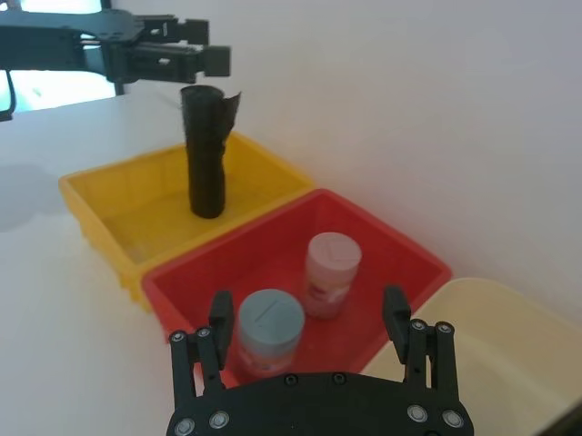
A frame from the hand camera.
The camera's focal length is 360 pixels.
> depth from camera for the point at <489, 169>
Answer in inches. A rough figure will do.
around 14 in
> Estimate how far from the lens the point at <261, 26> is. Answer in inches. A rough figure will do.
around 19 in
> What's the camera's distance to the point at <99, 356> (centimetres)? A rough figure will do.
around 31 cm
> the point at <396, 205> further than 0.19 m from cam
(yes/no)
yes
